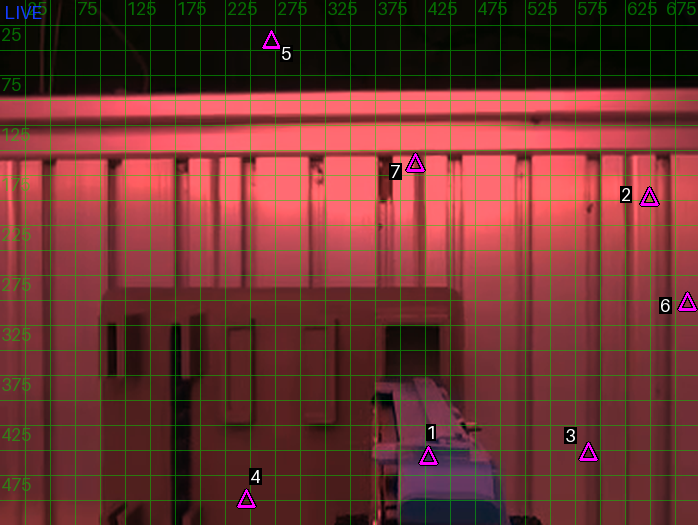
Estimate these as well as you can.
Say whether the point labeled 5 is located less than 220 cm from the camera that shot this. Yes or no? Yes
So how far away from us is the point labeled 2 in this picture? 40.9 cm
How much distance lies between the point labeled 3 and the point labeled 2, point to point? 15.1 cm
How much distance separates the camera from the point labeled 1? 13.9 cm
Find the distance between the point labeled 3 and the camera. 41.1 cm
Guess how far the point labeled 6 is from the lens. 40.7 cm
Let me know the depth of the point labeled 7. 42.1 cm
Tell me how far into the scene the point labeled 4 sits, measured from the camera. 41.9 cm
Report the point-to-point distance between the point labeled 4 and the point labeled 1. 30.6 cm
